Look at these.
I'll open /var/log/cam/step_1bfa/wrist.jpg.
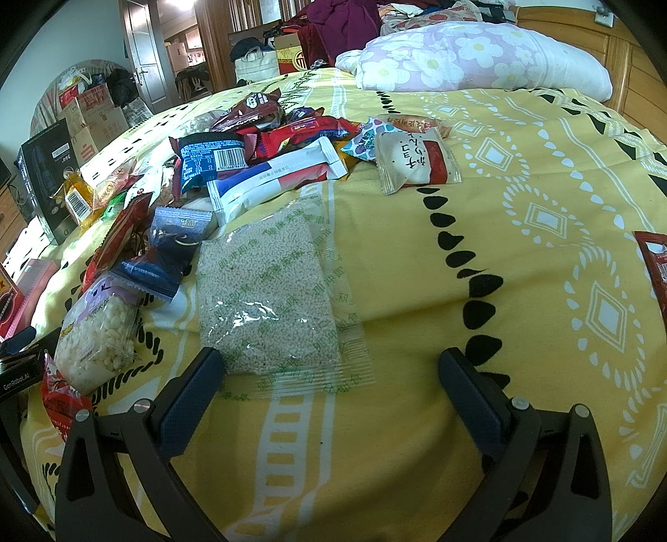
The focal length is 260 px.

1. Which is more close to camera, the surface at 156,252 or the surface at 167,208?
surface at 156,252
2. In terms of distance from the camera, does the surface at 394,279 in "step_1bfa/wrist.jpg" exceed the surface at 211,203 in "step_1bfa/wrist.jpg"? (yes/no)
No
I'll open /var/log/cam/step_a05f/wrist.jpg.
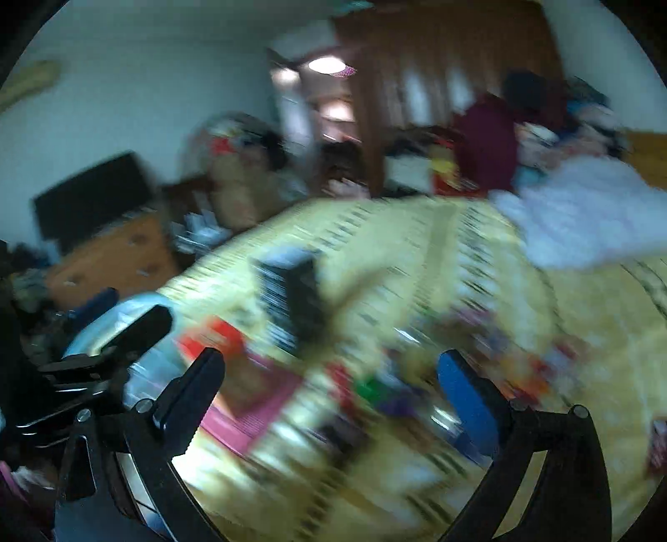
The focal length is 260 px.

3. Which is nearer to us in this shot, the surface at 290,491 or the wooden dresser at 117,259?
surface at 290,491
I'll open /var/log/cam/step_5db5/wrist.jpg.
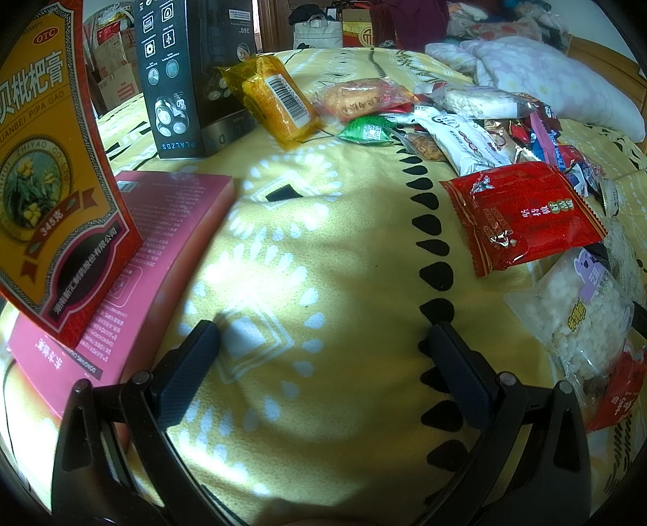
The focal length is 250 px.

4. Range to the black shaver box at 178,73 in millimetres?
131
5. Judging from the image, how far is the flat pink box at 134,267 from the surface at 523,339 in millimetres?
186
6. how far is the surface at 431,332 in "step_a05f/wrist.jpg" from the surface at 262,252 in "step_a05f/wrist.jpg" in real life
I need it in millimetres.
668
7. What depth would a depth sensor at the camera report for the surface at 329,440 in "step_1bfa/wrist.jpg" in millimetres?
75
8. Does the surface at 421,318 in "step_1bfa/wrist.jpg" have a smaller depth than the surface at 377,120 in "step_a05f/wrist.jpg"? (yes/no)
Yes
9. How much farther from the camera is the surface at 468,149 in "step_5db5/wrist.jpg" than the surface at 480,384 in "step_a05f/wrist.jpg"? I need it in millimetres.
81
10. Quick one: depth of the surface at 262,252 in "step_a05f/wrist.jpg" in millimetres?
904
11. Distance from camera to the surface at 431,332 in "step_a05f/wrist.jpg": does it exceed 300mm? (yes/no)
Yes
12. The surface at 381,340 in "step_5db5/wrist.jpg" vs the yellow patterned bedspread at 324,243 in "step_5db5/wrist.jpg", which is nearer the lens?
surface at 381,340 in "step_5db5/wrist.jpg"
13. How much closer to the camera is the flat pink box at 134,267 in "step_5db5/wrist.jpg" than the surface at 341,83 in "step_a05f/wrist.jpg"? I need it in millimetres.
2009
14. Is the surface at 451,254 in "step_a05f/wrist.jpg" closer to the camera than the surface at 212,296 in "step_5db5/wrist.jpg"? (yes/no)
No
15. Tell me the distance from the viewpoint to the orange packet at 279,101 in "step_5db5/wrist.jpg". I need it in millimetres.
174
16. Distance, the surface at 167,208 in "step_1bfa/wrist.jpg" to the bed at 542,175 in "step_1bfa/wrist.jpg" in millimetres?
319
